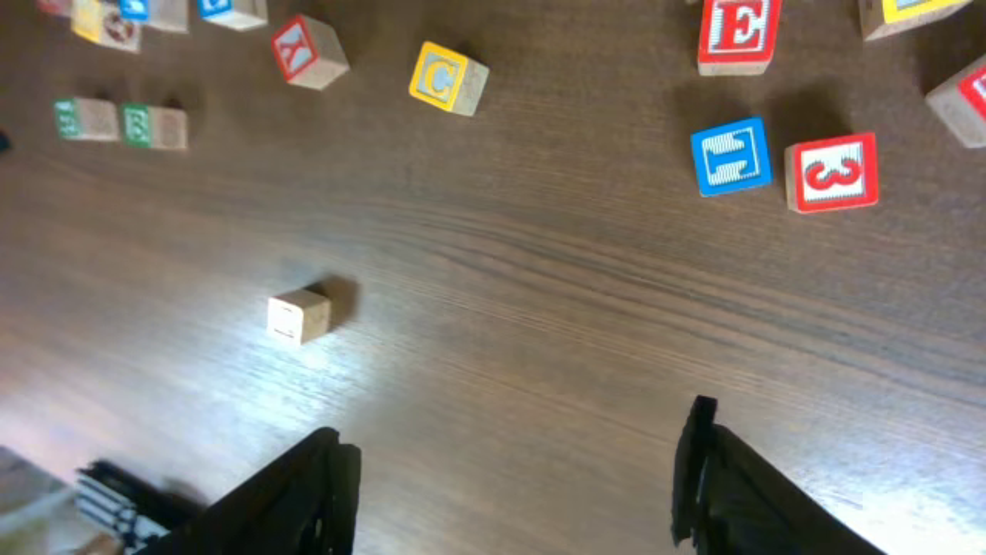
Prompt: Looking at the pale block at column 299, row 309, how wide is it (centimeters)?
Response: The pale block at column 299, row 309: about 4.2cm.

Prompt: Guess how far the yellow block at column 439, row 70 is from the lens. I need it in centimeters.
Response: I'd estimate 27.6cm.

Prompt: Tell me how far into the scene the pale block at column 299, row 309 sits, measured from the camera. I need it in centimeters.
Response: It's roughly 35.3cm from the lens.

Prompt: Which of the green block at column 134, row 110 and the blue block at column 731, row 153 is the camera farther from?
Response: The green block, it's more distant.

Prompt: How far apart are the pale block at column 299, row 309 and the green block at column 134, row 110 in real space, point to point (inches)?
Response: Looks like 8.1in.

